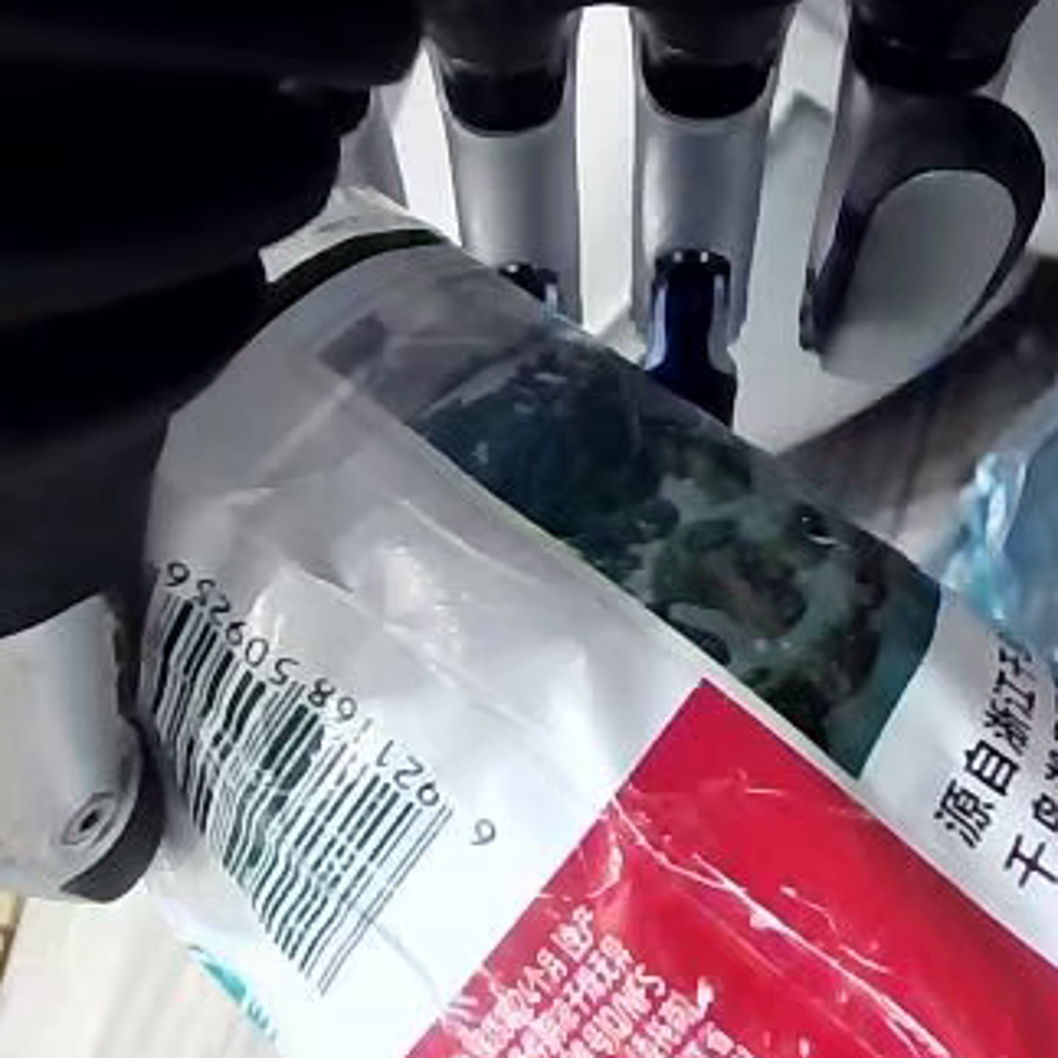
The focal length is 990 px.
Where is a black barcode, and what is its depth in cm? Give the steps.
Location: (312, 830)
Edge pixels: (146, 684), (384, 900)
Apparent size = sqrt((384 - 146)^2 + (900 - 684)^2) = 321 px
Actual size ≈ 2.5 cm
Depth = focal length * actual size / apparent size = 990 * 2.5 / 321 = 7.7 cm
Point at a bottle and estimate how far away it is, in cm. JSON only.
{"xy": [718, 905], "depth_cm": 6.3}
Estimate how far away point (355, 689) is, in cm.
6.9
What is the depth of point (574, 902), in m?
0.06
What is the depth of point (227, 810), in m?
0.07
